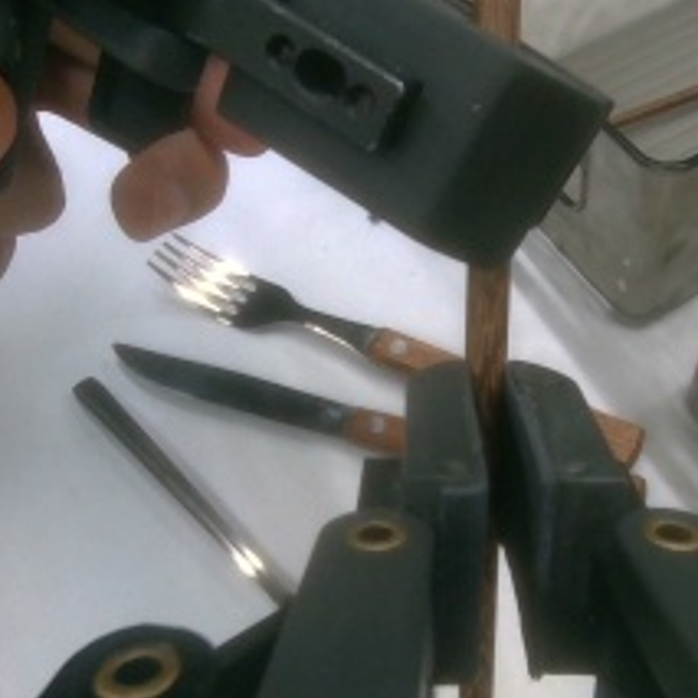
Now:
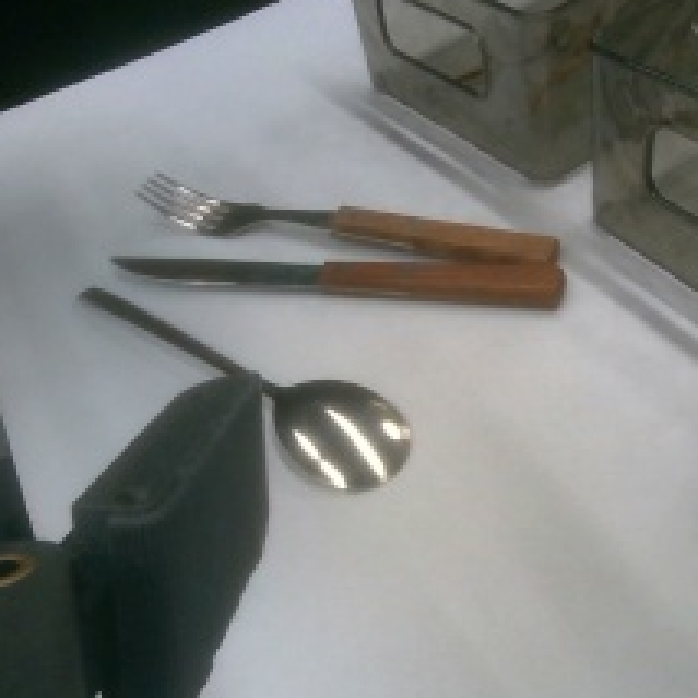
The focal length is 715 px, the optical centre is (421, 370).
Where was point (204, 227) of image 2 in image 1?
[225, 310]
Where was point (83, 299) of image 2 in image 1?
[78, 393]
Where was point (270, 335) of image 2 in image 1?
[284, 497]
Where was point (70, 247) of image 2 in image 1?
[70, 312]
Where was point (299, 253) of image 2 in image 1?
[332, 380]
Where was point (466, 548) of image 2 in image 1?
out of view
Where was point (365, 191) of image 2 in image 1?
[414, 290]
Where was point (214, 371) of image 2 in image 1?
[216, 538]
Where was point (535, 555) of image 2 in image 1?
out of view
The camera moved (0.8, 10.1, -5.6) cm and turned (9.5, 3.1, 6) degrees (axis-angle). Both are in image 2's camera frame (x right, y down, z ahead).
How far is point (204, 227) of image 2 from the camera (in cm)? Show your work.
Match in image 1: (225, 310)
Lens distortion: small
With the camera's turn undone = (225, 310) rotated by (-9.5, -3.1, -6) degrees = (183, 452)
Disparity in y = 452 − 227 = 225 px
Pixels from centre = 452 − 370 = 82 px
Depth = (focal length × move down − pixels from centre × move ahead) ÷ disparity = (715 × 10.1 − 82 × (-5.6)) ÷ 225 = (7221.5 − (-459.2)) ÷ 225 = 7680.7 ÷ 225 = 34.1 cm
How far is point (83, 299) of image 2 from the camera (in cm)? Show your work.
Match in image 1: (78, 393)
Lens distortion: small
With the camera's turn undone = (78, 393) rotated by (-9.5, -3.1, -6) degrees = (31, 556)
Disparity in y = 556 − 299 = 257 px
Pixels from centre = 556 − 370 = 186 px
Depth = (focal length × move down − pixels from centre × move ahead) ÷ disparity = (715 × 10.1 − 186 × (-5.6)) ÷ 257 = (7221.5 − (-1041.6)) ÷ 257 = 8263.1 ÷ 257 = 32.2 cm
